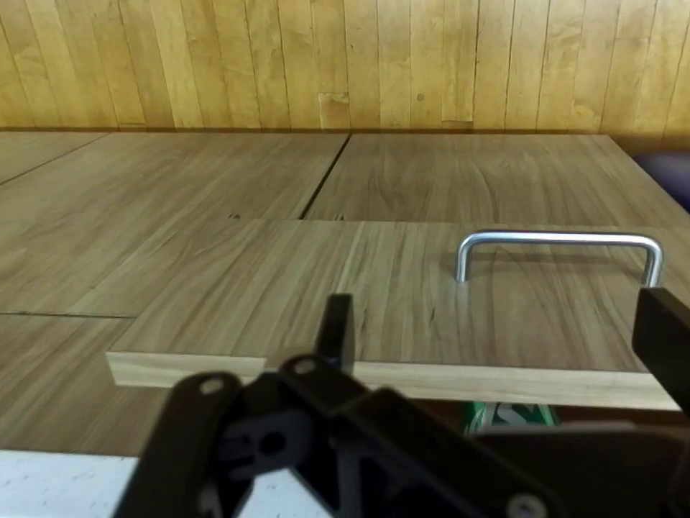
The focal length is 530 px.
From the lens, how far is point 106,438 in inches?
12.66

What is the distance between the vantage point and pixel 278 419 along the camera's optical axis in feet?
0.377

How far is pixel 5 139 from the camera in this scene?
0.941 m

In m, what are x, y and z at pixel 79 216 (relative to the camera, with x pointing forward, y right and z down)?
(0.625, -0.297, -0.048)

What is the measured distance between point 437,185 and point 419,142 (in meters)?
0.206

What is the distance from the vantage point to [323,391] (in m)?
0.108

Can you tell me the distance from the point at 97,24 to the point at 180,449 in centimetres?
108.4

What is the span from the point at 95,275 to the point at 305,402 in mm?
442

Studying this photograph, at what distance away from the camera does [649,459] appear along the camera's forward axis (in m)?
0.086

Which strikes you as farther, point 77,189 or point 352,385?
point 77,189

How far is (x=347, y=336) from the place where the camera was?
139 mm

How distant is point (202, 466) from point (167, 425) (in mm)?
15

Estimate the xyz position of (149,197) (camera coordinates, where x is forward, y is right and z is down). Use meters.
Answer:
(0.669, -0.237, -0.075)

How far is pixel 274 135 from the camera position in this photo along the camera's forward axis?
0.910 meters

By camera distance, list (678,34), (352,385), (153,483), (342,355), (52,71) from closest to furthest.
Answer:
(153,483)
(352,385)
(342,355)
(678,34)
(52,71)

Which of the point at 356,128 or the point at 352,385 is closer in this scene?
the point at 352,385

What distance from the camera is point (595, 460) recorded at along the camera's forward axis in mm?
87

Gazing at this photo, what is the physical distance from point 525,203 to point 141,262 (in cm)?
41.7

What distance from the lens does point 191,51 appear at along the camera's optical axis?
3.221 ft

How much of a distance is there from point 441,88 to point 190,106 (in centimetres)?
47.2

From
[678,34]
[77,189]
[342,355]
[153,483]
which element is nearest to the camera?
[153,483]

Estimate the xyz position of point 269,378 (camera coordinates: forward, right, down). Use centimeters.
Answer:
(12.2, -1.7, 2.7)
